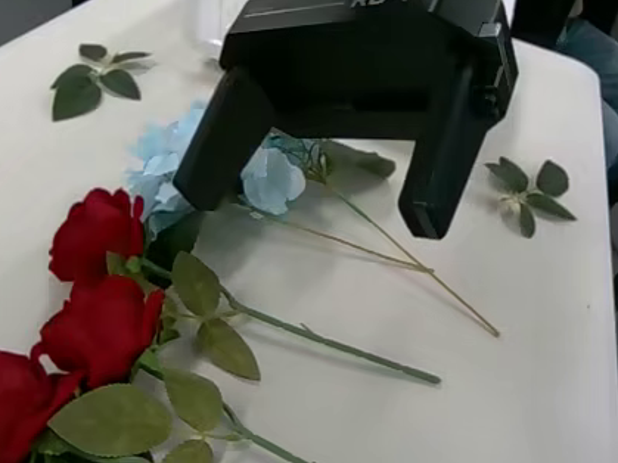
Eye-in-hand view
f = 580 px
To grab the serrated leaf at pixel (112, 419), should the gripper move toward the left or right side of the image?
left

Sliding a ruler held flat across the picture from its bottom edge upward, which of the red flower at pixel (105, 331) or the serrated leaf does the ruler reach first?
the serrated leaf

